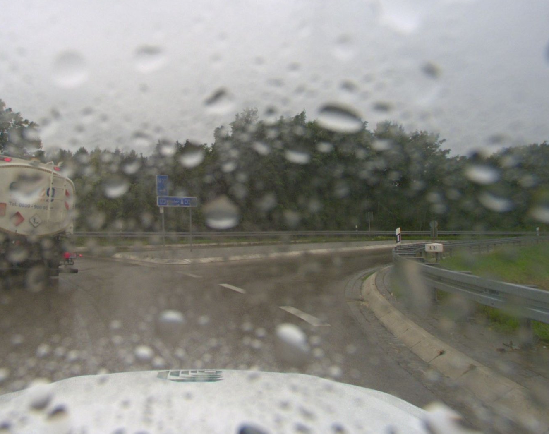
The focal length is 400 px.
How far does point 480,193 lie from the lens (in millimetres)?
58783

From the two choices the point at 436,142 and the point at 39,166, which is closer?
the point at 39,166

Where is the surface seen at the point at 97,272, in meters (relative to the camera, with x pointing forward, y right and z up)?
(9.43, -4.48, -1.39)

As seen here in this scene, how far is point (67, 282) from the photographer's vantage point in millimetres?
8906

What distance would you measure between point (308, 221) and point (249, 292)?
3095cm

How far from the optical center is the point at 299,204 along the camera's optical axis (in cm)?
4162

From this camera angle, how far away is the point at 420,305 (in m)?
7.46

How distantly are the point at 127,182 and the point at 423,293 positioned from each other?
12.5 m

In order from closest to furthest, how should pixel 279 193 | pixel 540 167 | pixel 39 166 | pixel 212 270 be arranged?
pixel 39 166 → pixel 212 270 → pixel 279 193 → pixel 540 167

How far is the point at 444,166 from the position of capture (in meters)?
49.4

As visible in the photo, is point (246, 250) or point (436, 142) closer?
point (246, 250)

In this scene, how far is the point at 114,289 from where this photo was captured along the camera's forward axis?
9.54 meters

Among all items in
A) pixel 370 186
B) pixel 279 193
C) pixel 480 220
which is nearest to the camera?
pixel 279 193

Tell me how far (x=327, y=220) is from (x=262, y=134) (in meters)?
10.3

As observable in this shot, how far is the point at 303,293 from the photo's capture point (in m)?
9.06

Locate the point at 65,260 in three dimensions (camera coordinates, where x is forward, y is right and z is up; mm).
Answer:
(9059, -5170, -1074)

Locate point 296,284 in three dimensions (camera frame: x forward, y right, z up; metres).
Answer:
(10.22, 0.45, -1.65)

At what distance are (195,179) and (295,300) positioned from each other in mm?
11242

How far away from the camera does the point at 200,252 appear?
18.0m

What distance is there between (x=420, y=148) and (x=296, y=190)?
14.5 meters

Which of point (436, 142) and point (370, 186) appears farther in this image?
point (436, 142)

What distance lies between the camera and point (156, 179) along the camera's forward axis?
55.4 feet

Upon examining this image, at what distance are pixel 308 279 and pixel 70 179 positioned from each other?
693 cm
